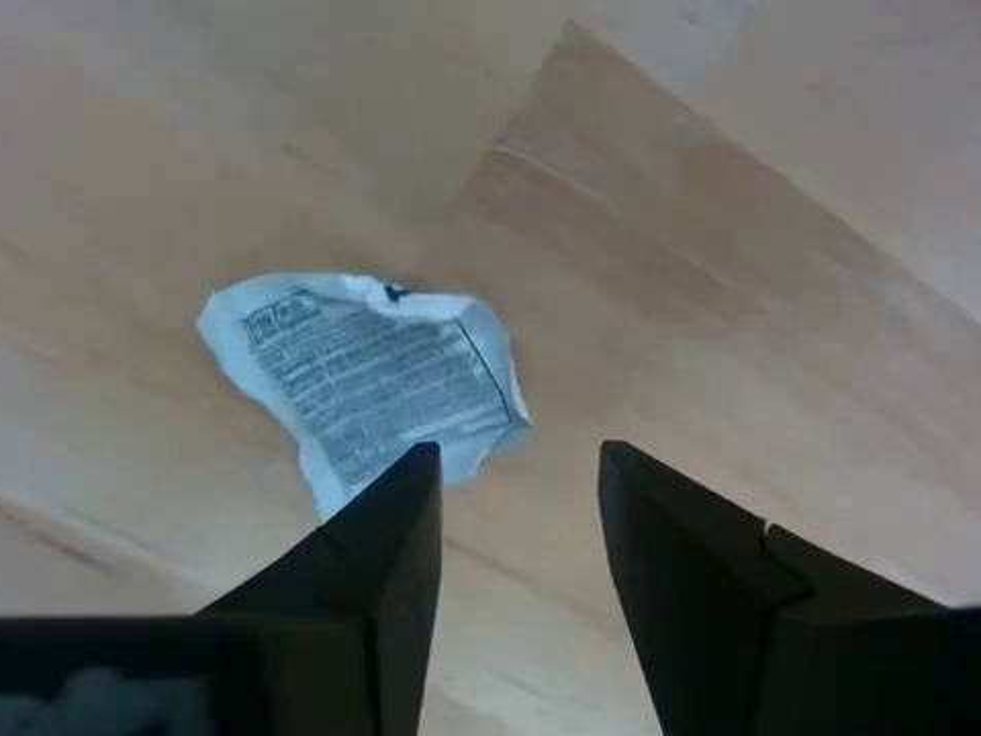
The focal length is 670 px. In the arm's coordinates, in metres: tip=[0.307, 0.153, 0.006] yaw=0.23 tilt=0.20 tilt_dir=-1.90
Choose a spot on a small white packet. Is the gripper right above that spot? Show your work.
Small white packet: pixel (375, 364)
Spot straight below the gripper: (539, 430)
Error right in the picture: about -0.029 m
Error up in the picture: about 0.014 m
Picture right, in the arm's axes = (cos(yaw), sin(yaw)) = (cos(0.23), sin(0.23)) = (0.974, 0.228)
Picture up, in the arm's axes = (-sin(yaw), cos(yaw)) = (-0.228, 0.974)
Move = error right * picture right + error up * picture up = -0.029 * (0.974, 0.228) + 0.014 * (-0.228, 0.974) = (-0.031, 0.007) m
Target = tip + move = (0.307, 0.153) + (-0.031, 0.007) = (0.276, 0.160) m
Distance to move = sqrt((-0.031)^2 + 0.007^2) = 0.032 m
Lined up (within 0.02 m)? 0.032 >= 0.02, so no
